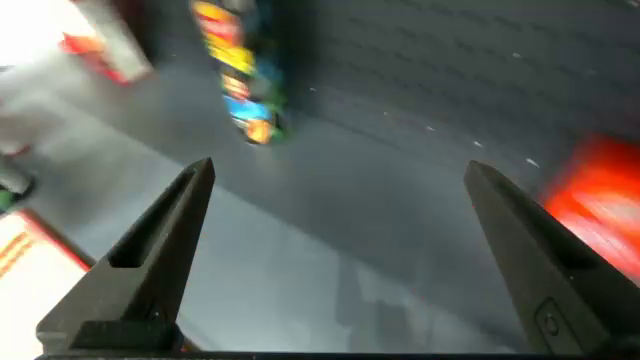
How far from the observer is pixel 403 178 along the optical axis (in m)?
0.386

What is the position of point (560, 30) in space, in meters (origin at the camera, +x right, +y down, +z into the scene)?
(0.186, -0.115, 0.249)

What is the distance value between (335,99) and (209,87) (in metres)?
0.222

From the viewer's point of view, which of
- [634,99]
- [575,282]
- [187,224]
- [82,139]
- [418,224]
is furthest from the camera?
[82,139]

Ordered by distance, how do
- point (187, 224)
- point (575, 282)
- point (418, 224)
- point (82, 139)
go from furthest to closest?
point (82, 139), point (418, 224), point (187, 224), point (575, 282)

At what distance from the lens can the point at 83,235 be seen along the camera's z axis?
36.8 centimetres

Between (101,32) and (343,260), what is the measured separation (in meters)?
0.452

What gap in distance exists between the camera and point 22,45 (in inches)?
24.76

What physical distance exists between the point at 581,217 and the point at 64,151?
61.6 centimetres

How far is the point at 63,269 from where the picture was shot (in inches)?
13.48

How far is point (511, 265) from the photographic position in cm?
9.4

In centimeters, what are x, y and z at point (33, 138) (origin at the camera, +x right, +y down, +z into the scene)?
(-41.5, -6.0, 47.2)

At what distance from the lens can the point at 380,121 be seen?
1.316 feet

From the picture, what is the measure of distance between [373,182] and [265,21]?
0.206 meters

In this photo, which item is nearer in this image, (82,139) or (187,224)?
(187,224)

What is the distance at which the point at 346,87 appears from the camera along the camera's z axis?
392mm

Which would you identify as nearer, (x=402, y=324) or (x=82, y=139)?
(x=402, y=324)

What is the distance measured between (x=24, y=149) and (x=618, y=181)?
692 millimetres

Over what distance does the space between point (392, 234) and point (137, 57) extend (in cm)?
46.6

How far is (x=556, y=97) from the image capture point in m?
0.284

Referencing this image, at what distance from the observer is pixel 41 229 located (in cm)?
37.5

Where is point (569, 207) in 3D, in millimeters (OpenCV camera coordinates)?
(230, 26, 297)

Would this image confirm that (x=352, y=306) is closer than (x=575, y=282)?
No
